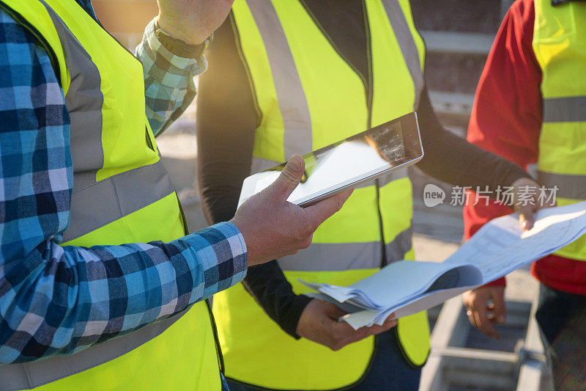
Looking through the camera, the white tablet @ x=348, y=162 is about 1.07m away.
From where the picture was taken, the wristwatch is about 1.10m away.
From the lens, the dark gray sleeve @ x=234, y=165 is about 1.20m away.
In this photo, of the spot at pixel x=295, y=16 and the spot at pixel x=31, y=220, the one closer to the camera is the spot at pixel x=31, y=220.
